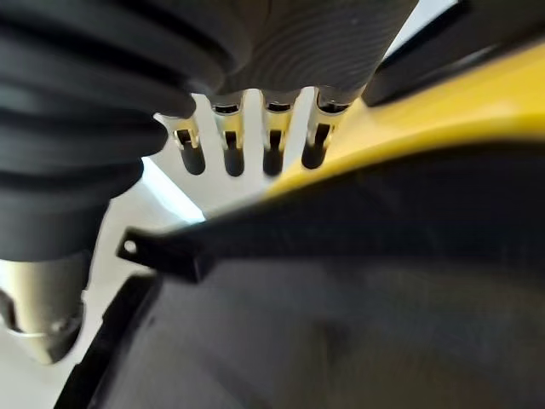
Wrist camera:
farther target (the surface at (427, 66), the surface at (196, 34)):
The surface at (427, 66).
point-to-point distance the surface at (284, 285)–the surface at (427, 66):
25.1 centimeters.
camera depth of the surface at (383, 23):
6.5 centimeters.
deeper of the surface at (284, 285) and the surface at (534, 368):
The surface at (284, 285).
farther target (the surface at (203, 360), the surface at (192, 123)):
The surface at (203, 360).
